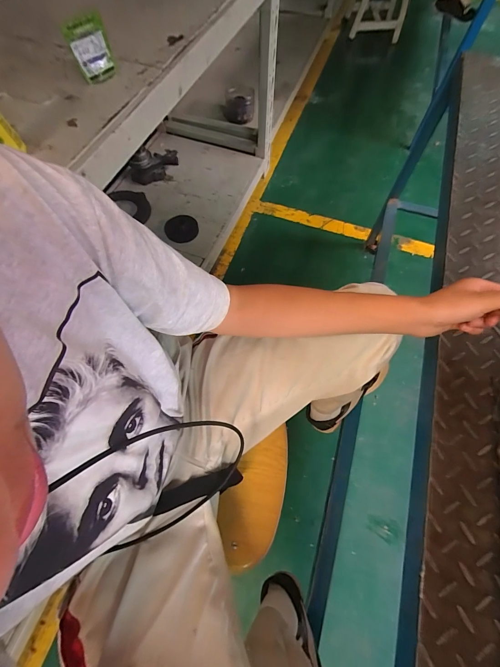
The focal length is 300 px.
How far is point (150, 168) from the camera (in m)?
1.312
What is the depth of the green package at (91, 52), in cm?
58.3
